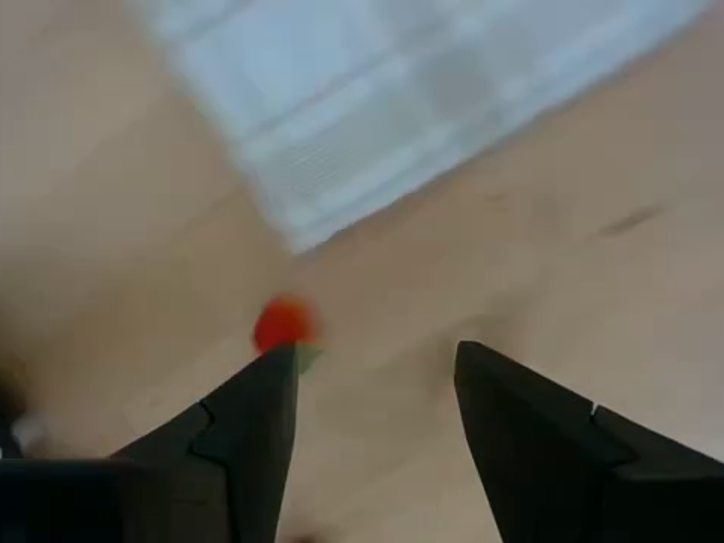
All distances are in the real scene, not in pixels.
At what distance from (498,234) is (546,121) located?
0.156 feet

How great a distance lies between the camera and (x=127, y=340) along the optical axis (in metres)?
0.21

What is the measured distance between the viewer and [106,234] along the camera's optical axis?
19.8 cm

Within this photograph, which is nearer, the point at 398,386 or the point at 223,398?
the point at 223,398

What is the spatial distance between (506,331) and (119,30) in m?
0.20

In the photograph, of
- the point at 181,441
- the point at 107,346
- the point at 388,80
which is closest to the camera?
the point at 181,441

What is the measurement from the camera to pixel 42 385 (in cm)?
21.0

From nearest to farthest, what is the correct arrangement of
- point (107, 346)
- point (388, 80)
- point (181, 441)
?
point (181, 441)
point (388, 80)
point (107, 346)

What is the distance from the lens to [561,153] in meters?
0.20

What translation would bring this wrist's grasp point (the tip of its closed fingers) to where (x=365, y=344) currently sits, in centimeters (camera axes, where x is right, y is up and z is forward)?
(0.1, -1.2, 10.5)

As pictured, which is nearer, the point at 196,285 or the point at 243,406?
the point at 243,406

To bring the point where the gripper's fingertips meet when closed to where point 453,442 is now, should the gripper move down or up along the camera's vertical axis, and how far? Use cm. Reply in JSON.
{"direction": "down", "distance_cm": 5.8}

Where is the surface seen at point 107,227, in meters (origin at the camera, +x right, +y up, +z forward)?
(-0.107, 0.019, 0.197)

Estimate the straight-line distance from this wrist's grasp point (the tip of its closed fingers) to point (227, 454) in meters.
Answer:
0.05

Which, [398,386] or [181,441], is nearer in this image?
[181,441]

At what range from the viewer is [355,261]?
20.6 centimetres

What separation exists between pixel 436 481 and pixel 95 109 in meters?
0.22

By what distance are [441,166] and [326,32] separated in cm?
6.7

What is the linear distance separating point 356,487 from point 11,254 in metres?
0.19

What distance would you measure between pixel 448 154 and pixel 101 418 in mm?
193

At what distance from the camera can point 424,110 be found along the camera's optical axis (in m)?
0.19

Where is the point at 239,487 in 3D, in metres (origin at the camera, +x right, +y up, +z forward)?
(-0.018, -0.031, 0.069)

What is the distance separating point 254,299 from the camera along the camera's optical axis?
20.7cm

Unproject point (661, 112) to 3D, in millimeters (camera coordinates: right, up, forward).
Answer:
(116, 62, 200)

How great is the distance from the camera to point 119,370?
0.692 ft

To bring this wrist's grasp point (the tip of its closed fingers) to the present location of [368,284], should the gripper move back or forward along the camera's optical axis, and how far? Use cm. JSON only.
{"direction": "forward", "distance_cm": 9.9}

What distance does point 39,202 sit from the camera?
0.19 meters
